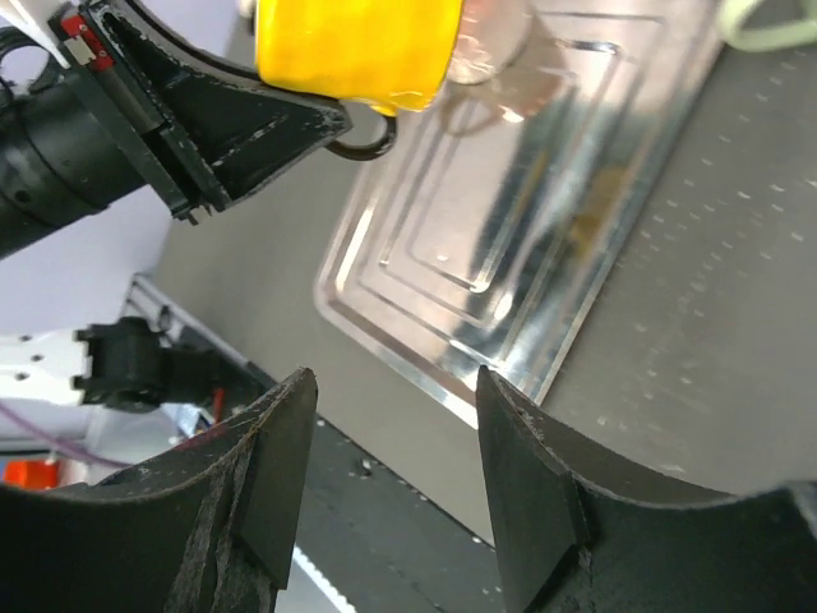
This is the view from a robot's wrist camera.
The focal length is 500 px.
Find the left/right offset of the yellow mug @ 378,54 relative to the tips of the gripper.
Answer:
Left 0.009 m.
Would the gripper still be short of the yellow mug @ 378,54 after advancing 0.08 m in the direction it points?
Answer:
Yes.
